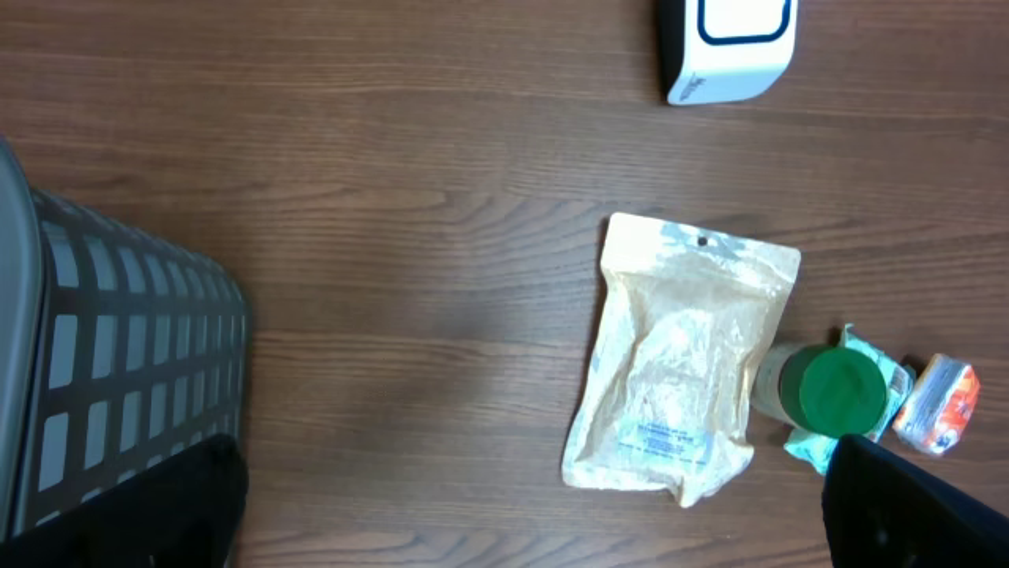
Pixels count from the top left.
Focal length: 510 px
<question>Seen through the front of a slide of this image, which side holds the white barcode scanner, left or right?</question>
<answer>Right</answer>
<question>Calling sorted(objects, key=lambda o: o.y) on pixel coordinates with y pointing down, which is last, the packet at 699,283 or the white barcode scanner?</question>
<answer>The packet</answer>
